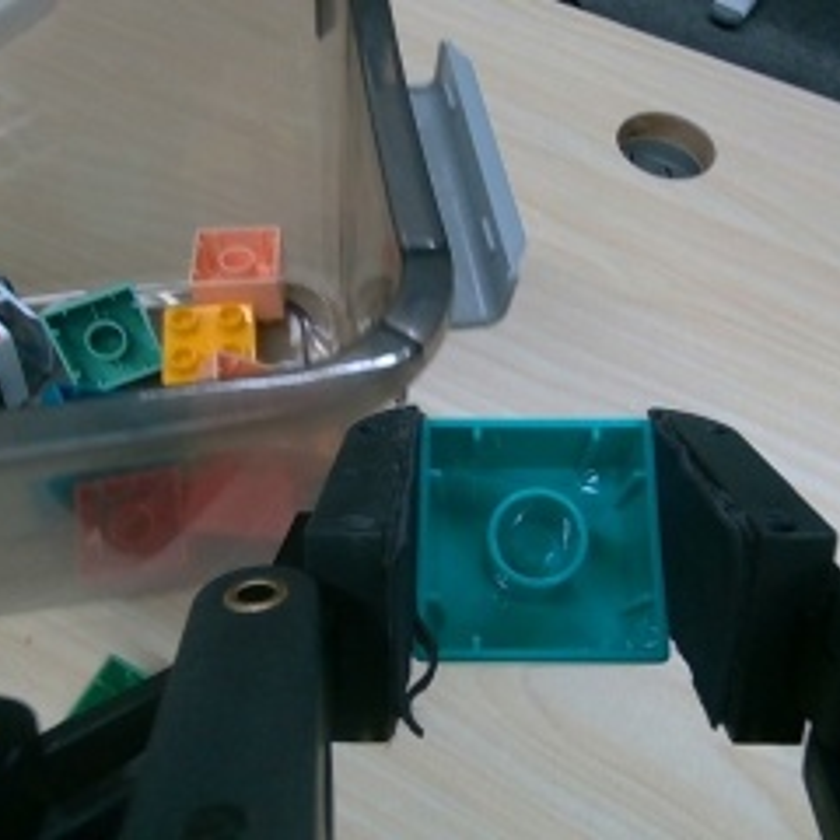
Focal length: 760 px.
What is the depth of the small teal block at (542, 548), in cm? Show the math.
True span: about 2.9 cm
Opposite edges: (542, 421), (542, 659)
Span in pixels = 659 - 421 = 238 px
Distance from the camera = focal length * true span / span in pixels = 760 * 2.9 / 238 = 9.3 cm
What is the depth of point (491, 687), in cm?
23.8
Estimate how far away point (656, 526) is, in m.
0.094
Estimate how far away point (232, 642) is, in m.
0.064
